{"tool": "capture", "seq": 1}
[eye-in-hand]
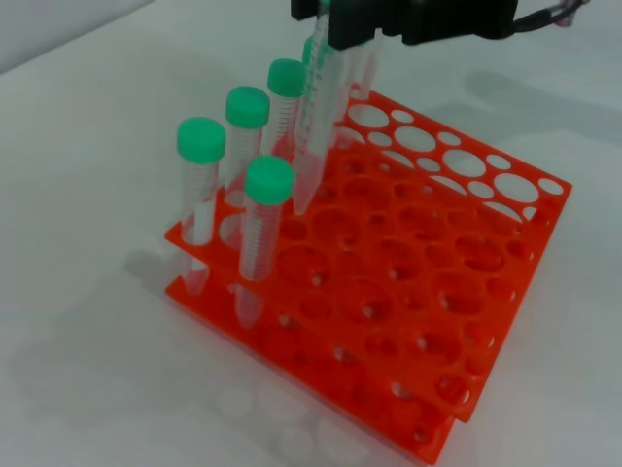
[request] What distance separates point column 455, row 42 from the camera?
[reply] approx. 60.4cm
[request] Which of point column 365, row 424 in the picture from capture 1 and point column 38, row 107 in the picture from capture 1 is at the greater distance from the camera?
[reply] point column 38, row 107 in the picture from capture 1
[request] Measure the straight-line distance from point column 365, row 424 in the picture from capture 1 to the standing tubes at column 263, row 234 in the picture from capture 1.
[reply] approx. 10.9cm
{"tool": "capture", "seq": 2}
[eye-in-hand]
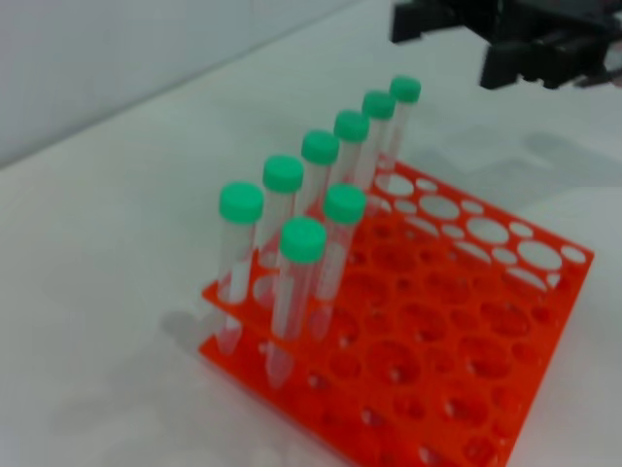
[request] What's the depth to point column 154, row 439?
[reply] approx. 29.6cm
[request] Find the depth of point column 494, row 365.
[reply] approx. 31.7cm
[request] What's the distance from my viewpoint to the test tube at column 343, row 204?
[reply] approx. 28.0cm
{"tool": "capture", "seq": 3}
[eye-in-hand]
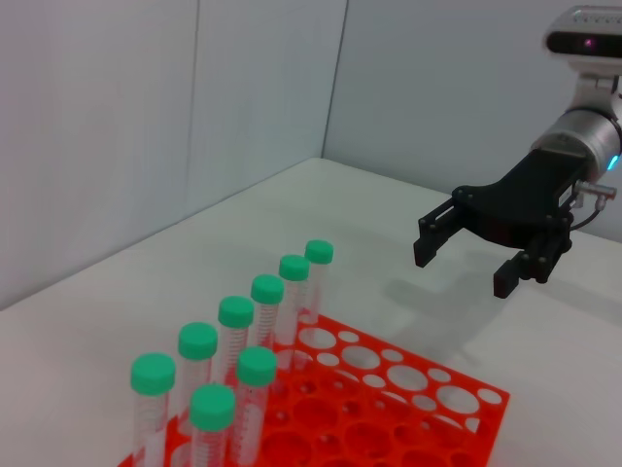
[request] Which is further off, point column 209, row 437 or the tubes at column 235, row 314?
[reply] the tubes at column 235, row 314
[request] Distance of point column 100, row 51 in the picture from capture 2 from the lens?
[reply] approx. 47.9cm
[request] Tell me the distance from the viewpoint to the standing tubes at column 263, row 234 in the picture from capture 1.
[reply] approx. 26.1cm
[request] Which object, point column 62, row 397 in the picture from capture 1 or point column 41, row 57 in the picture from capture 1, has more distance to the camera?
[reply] point column 41, row 57 in the picture from capture 1
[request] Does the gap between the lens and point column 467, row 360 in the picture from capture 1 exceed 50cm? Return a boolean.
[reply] false
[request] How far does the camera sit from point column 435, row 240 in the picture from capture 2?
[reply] approx. 39.1cm
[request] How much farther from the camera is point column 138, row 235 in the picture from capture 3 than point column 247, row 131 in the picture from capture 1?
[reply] 35.1cm
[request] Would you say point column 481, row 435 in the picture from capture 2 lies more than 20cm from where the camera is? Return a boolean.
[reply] true
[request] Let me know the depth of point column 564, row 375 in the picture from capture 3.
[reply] approx. 52.8cm
